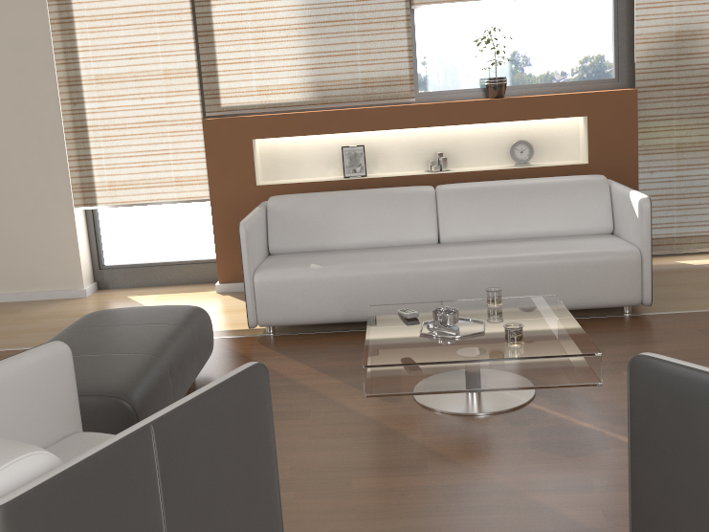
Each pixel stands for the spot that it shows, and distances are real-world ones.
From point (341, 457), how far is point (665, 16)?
3.92 metres

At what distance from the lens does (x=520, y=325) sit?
133 inches

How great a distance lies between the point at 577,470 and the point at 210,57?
12.8ft

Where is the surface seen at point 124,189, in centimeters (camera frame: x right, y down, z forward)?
(-161, -53, 592)

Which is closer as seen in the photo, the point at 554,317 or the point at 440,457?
the point at 440,457

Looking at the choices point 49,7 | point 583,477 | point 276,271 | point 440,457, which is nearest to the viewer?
point 583,477

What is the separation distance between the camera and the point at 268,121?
18.7 feet

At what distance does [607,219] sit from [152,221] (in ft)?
10.5

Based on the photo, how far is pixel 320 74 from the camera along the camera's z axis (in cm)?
569

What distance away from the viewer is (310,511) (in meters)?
2.79

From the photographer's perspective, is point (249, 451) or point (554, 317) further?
point (554, 317)

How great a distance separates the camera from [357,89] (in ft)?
18.7

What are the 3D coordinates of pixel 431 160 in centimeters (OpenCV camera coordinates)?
(54, -74, 595)

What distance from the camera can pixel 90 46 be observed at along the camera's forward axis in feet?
18.8

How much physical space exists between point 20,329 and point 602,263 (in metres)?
3.54

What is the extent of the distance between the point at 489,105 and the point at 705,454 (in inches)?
155

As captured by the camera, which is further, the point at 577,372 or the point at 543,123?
the point at 543,123

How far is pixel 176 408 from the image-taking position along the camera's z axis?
1938 mm

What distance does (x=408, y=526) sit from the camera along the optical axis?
2.65 metres

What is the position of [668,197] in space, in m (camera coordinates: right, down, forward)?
(2.13, -0.47, 5.76)

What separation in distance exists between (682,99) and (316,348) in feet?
10.0

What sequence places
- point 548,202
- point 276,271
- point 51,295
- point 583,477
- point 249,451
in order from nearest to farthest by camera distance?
1. point 249,451
2. point 583,477
3. point 276,271
4. point 548,202
5. point 51,295

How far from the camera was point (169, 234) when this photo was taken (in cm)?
625
